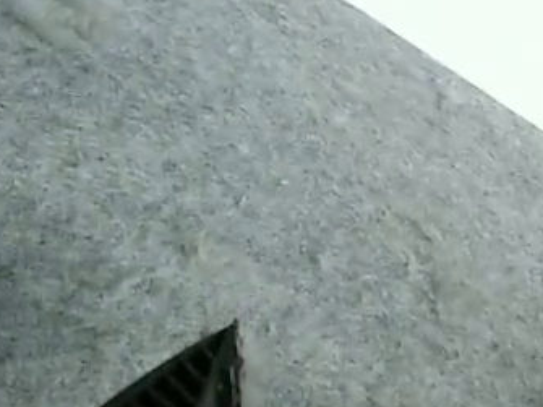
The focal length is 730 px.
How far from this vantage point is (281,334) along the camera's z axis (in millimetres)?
256

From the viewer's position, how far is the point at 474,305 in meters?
0.327

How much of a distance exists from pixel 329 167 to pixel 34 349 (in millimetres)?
170

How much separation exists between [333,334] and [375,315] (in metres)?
0.027

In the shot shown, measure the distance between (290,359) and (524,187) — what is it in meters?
0.229

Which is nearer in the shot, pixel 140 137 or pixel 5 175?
pixel 5 175

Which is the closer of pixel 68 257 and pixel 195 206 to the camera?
pixel 68 257

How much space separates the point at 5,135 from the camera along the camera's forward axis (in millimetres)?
246

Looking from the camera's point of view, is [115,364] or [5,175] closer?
[115,364]

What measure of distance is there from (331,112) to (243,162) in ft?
0.253

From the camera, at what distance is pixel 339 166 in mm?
338

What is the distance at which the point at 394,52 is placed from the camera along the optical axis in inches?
17.27

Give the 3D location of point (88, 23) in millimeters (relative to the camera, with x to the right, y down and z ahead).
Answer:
(-75, -74, 305)

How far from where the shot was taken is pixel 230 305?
25.2cm

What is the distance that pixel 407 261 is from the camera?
321mm

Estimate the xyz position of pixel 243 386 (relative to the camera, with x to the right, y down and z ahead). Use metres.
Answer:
(-0.009, 0.059, 0.233)

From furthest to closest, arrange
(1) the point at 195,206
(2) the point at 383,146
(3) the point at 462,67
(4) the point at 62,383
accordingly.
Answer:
1. (3) the point at 462,67
2. (2) the point at 383,146
3. (1) the point at 195,206
4. (4) the point at 62,383

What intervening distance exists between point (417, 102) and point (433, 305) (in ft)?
0.475

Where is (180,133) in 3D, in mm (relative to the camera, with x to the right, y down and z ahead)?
(-36, -28, 293)

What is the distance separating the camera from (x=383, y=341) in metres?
0.282

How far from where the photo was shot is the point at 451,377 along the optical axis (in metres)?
0.289

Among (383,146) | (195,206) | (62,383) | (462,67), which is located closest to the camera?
(62,383)

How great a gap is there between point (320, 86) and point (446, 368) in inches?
6.11
